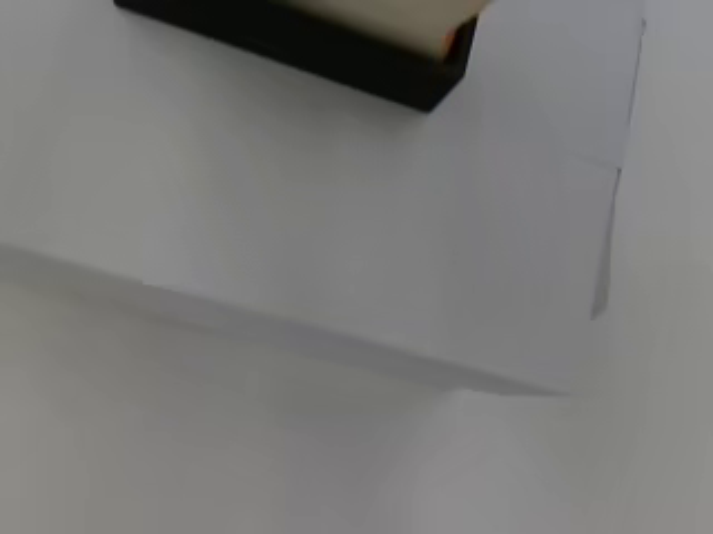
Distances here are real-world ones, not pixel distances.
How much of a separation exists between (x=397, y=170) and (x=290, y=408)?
13.6 centimetres

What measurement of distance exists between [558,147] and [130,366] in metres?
0.208

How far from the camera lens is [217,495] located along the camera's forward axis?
12.16 inches

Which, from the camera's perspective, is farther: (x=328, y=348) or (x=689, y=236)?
(x=689, y=236)

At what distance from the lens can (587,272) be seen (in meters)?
0.260

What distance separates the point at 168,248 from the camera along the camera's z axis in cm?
22.5

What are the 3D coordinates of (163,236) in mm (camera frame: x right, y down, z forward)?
(-65, -10, 226)

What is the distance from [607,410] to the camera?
14.41 inches

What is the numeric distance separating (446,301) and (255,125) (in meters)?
0.093

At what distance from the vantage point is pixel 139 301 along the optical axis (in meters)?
0.280

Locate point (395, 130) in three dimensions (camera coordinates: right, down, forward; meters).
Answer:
(0.013, -0.051, 0.251)

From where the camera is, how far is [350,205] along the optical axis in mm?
242

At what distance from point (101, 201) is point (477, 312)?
136 millimetres

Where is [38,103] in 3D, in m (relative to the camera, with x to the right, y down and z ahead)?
(-0.105, -0.054, 0.223)

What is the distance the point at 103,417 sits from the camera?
0.302 meters

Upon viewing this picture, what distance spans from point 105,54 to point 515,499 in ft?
0.907

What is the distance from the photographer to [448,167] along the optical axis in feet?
0.833

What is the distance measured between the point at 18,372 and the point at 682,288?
348 millimetres

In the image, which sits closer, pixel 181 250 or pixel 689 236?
pixel 181 250

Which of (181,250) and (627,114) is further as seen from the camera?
(627,114)

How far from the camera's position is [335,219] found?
0.240m

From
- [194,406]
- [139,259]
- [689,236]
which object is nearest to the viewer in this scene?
[139,259]

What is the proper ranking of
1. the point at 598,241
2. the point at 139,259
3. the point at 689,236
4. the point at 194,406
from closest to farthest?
1. the point at 139,259
2. the point at 598,241
3. the point at 194,406
4. the point at 689,236
